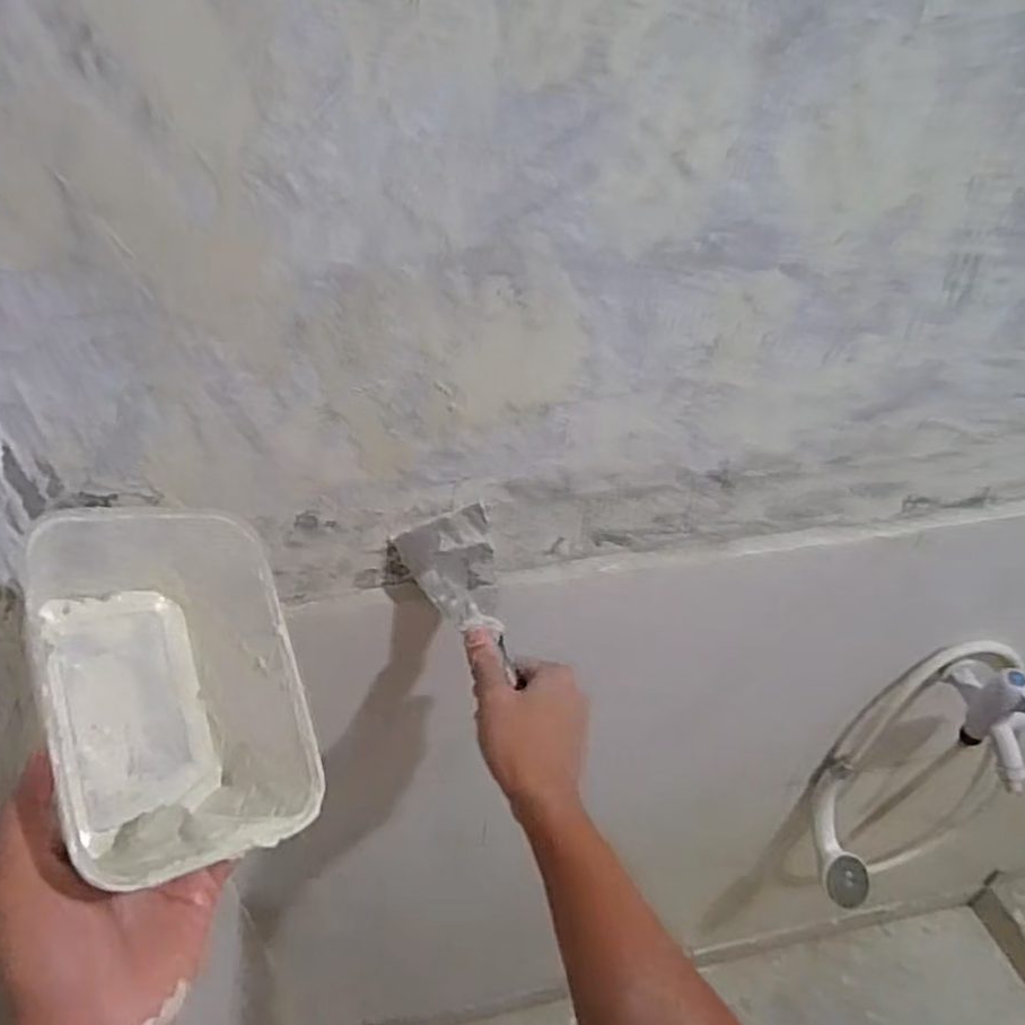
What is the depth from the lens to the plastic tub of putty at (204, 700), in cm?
39.7
